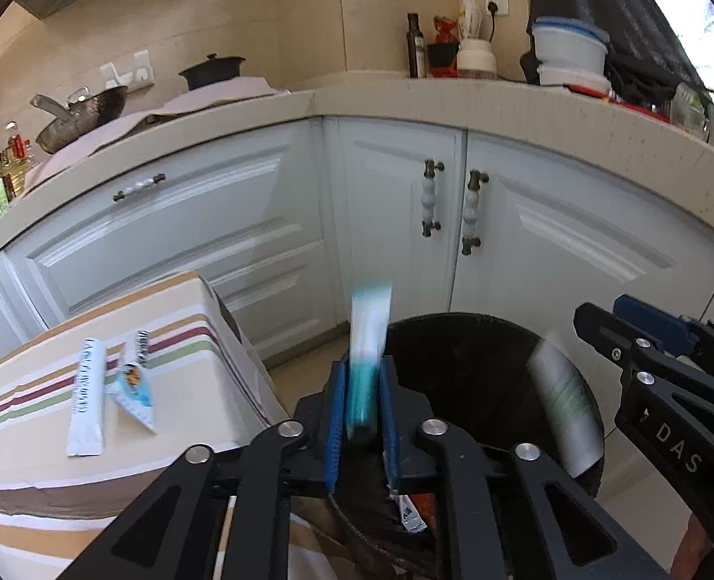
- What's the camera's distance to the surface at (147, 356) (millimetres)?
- 215 millimetres
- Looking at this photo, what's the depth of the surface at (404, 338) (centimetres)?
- 32.9 centimetres
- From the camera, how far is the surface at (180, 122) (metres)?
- 0.444 metres
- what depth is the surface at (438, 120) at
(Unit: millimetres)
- 334 millimetres
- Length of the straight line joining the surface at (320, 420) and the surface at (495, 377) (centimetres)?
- 31.3 centimetres
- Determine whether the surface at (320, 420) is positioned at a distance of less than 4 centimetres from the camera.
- no
